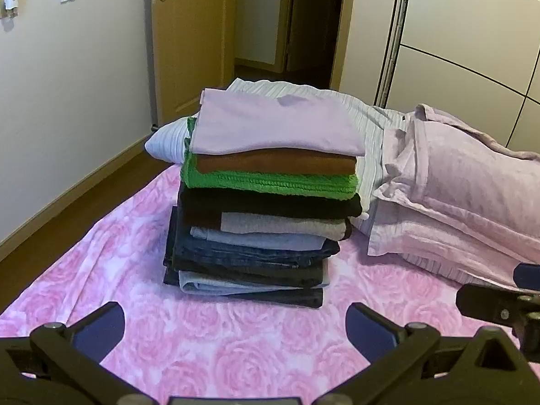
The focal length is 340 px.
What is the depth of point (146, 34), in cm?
145.0
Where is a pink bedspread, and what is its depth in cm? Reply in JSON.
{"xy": [188, 346], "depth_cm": 56.8}
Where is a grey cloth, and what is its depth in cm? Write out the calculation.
Location: (231, 222)
Edges: (220, 221), (346, 230)
Apparent span = sqrt((346 - 220)^2 + (230 - 221)^2) = 126 px
Physical span ≈ 20.8 cm
Distance = focal length * physical span / apparent span = 340 * 20.8 / 126 = 56.1 cm
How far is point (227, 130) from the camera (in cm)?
49.0
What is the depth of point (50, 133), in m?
1.253
